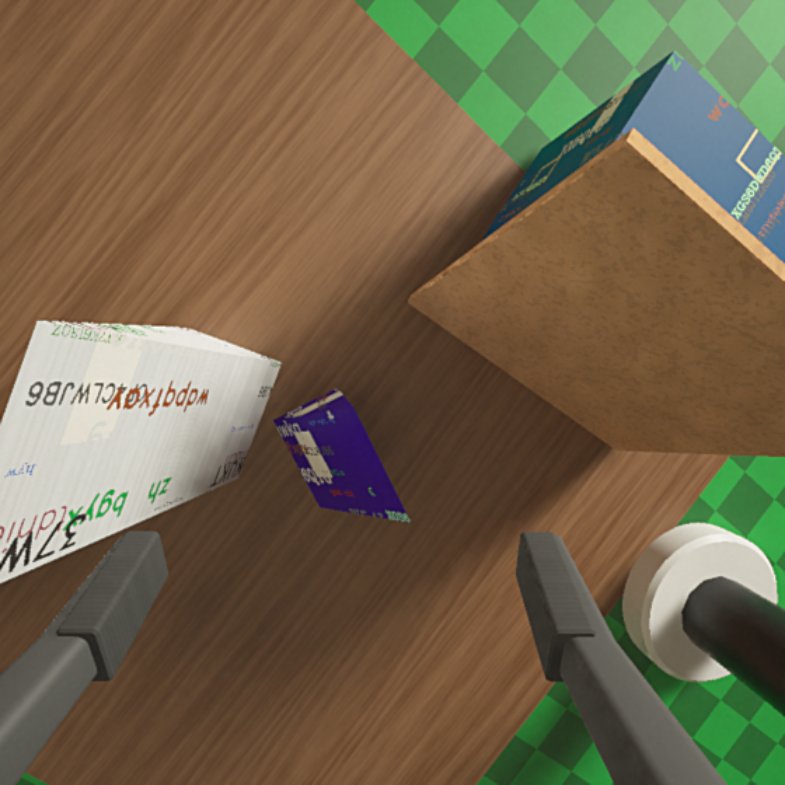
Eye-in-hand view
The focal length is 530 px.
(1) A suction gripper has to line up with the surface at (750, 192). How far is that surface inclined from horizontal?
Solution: 0°.
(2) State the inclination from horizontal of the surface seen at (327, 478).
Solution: 63°.
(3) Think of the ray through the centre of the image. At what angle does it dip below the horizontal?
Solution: 77°.
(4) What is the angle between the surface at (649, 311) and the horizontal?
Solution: 77°.
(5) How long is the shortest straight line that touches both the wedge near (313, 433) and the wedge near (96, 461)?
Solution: 0.2 in.
